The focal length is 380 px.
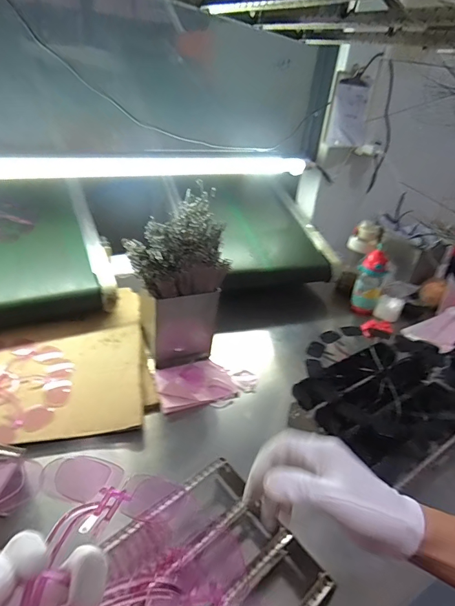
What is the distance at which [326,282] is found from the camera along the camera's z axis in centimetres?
126.4

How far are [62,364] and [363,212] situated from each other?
1.12m

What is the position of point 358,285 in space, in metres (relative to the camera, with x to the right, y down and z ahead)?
(0.415, -0.057, 1.189)

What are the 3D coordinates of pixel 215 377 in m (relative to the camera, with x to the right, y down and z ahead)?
(-0.027, 0.175, 0.909)

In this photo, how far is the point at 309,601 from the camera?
52.0 centimetres

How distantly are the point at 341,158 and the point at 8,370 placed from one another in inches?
46.72

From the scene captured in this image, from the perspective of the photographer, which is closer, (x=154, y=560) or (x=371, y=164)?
(x=154, y=560)

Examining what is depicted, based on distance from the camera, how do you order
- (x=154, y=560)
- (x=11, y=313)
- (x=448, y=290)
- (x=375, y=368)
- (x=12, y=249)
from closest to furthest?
(x=154, y=560)
(x=375, y=368)
(x=11, y=313)
(x=12, y=249)
(x=448, y=290)

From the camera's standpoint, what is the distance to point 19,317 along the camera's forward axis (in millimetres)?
932

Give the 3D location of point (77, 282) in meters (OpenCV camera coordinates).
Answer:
(-0.388, -0.054, 0.997)

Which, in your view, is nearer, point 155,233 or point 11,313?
point 155,233

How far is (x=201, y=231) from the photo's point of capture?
74.7cm

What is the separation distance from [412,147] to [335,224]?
43.4 centimetres

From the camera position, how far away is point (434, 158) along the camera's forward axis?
41.36 inches

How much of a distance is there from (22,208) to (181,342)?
0.63 metres

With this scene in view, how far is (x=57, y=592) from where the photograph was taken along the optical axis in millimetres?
259

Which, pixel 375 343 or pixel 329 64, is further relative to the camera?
pixel 329 64

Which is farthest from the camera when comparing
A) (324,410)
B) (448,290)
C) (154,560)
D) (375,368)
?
(448,290)

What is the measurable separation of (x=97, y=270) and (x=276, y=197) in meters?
0.68

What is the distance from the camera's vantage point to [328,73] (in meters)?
1.12

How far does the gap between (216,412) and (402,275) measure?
0.80 m

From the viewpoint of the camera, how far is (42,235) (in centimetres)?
108.1

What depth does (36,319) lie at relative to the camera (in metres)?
0.95
